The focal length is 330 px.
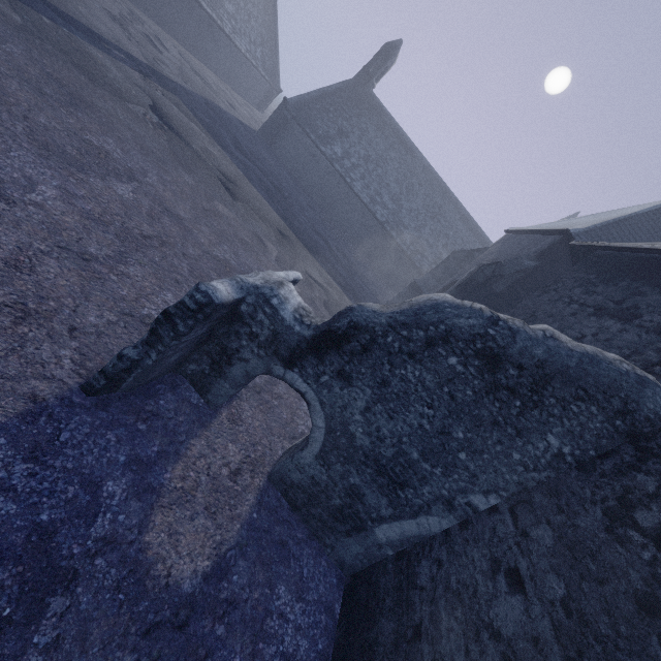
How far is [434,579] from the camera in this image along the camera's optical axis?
3805 mm

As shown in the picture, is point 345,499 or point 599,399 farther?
point 345,499

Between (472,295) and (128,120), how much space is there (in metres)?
11.7

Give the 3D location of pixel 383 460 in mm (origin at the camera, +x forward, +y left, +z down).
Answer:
(4348, -700, 1705)

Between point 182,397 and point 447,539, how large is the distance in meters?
3.95

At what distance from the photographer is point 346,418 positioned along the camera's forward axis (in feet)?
14.3

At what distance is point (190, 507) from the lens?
3756 millimetres

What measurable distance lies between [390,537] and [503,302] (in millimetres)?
10073

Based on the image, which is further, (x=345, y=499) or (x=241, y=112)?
(x=241, y=112)

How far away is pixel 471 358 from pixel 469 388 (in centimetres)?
36

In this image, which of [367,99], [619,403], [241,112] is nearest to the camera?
[619,403]

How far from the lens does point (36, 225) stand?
4.55 m

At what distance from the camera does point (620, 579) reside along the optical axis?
2650 millimetres

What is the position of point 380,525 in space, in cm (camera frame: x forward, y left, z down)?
(455, -69, 268)

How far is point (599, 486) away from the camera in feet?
11.0

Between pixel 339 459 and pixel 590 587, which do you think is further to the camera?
pixel 339 459

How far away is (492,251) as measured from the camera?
16.3m

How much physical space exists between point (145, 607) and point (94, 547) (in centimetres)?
69

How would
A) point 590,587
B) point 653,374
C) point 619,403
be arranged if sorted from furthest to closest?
point 653,374, point 619,403, point 590,587

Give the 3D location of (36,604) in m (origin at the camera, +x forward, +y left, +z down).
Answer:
(2.45, 2.18, 2.03)

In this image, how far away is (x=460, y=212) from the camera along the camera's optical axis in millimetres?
30109

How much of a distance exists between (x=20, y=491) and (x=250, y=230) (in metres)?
9.35

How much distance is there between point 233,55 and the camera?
28766 mm
